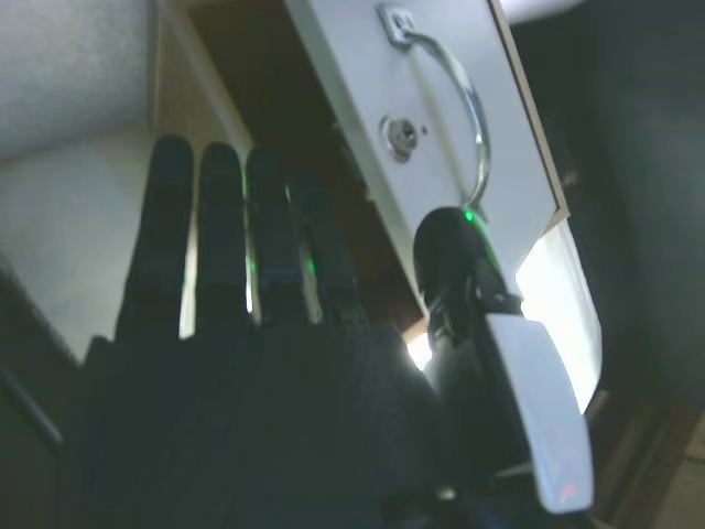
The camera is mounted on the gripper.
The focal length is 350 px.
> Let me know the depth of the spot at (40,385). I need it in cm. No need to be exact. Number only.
39
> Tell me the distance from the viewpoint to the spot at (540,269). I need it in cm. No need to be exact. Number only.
67
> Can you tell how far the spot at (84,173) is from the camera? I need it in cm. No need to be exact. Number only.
32
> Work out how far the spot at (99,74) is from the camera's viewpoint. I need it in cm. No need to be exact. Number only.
23
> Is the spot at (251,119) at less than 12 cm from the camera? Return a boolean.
False
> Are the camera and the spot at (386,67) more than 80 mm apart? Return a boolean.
True
